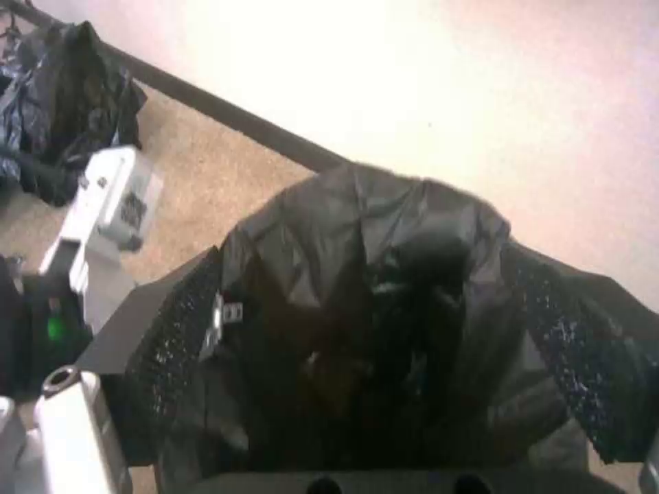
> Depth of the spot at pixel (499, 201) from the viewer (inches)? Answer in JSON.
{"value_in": 20.7}
